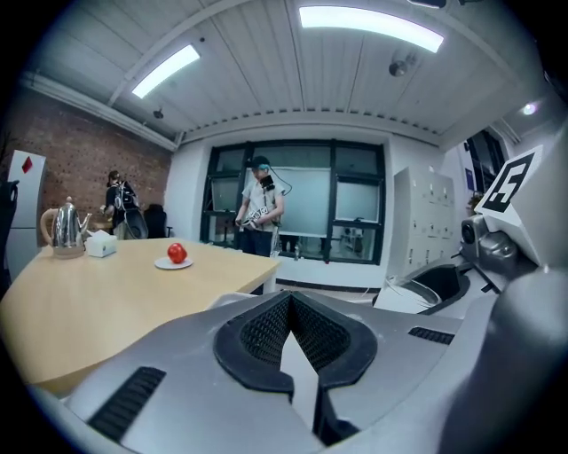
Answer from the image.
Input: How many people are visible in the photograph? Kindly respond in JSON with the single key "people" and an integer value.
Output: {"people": 2}
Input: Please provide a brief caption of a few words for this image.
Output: Gripper's view of a room with a wooden table
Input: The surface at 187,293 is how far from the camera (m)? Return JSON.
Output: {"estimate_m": 0.27}
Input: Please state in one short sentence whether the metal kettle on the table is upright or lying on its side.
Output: The metal kettle is standing upright.
